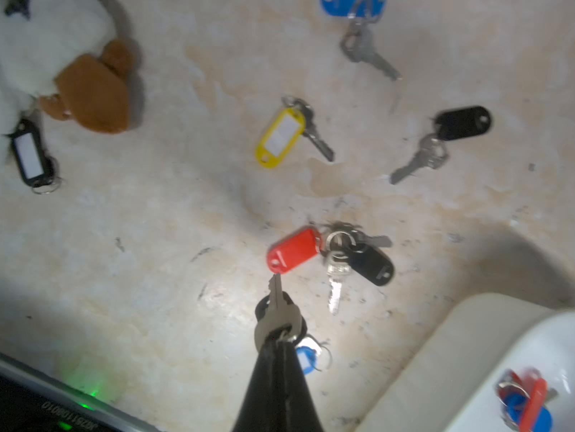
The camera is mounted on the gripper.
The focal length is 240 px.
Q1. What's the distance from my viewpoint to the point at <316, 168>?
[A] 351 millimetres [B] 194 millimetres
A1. B

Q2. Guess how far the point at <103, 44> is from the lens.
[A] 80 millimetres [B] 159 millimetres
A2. B

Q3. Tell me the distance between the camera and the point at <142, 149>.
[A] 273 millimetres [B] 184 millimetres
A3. B

